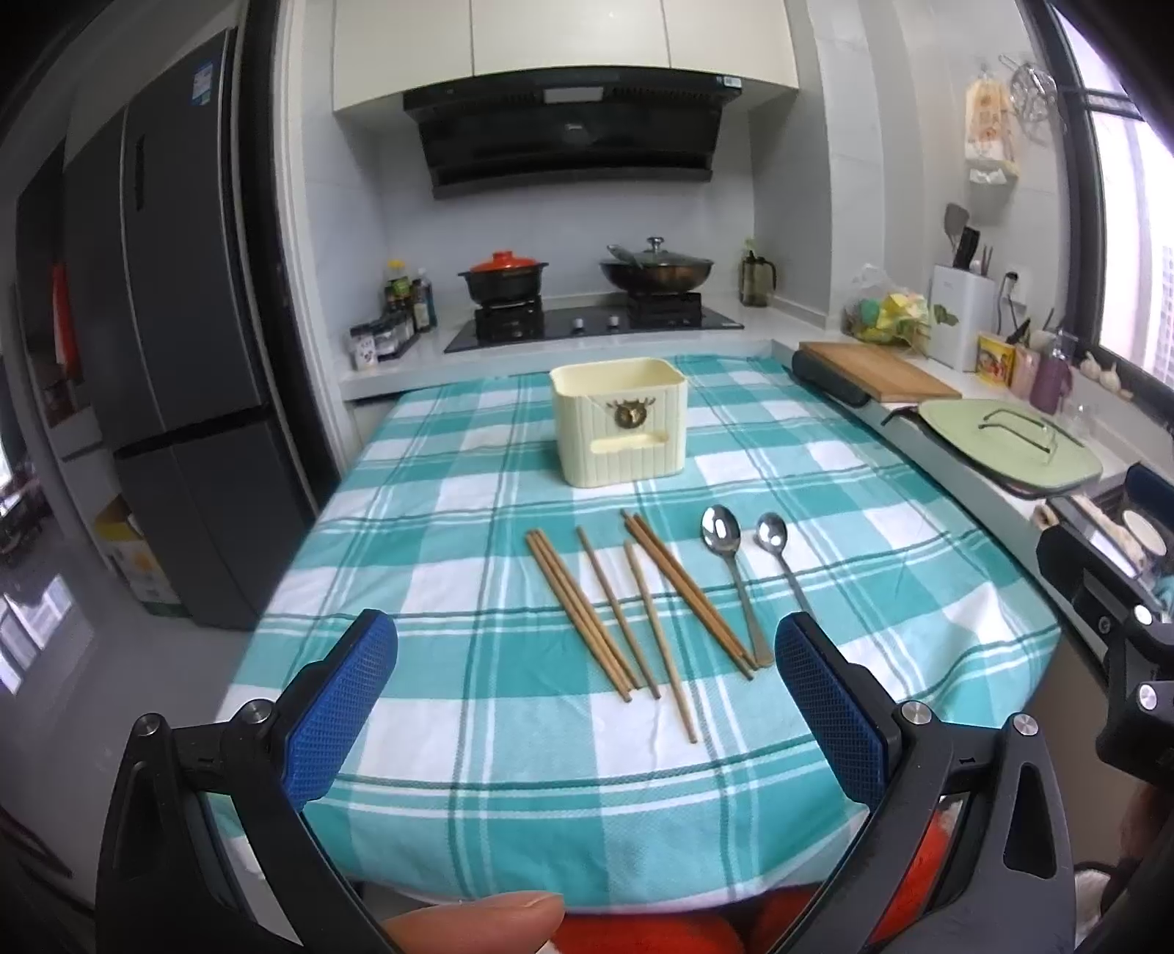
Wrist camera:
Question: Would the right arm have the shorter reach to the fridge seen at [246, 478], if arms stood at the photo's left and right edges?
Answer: No

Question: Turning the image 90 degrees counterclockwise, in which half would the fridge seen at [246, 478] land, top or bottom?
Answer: Bottom

